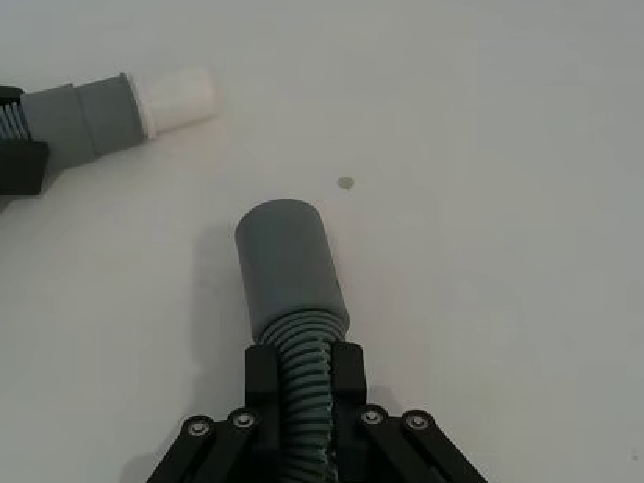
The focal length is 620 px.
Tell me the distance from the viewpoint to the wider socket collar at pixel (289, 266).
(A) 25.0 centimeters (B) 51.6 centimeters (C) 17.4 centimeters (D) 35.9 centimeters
C
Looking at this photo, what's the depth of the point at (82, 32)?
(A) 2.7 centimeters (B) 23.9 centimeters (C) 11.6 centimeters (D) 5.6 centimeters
B
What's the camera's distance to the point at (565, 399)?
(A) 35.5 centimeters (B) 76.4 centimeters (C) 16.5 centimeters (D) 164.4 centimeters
C
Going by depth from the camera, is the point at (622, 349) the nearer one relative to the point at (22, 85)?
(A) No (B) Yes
B
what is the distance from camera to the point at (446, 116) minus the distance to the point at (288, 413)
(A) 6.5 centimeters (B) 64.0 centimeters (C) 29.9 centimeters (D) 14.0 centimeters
A
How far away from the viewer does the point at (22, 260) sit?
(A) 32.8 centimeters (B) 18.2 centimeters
B
